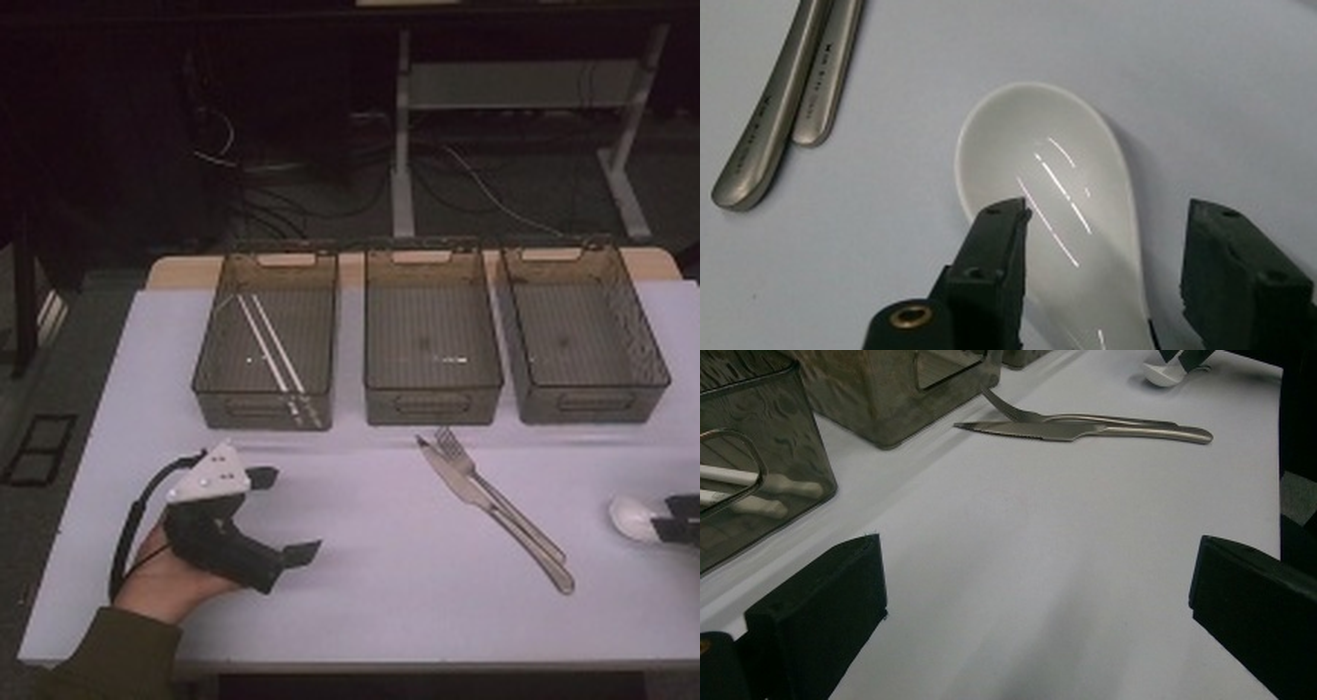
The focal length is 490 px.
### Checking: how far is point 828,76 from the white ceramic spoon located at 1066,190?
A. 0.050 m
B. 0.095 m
B.

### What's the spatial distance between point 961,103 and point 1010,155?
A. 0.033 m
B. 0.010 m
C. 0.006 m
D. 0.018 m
A.

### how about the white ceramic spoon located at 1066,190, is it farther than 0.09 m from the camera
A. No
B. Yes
B.

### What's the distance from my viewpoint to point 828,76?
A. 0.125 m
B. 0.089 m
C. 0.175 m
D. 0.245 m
C.

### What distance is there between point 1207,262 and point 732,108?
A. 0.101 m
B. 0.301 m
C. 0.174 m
C.

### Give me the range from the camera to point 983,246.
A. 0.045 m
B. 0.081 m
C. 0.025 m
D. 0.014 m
B.

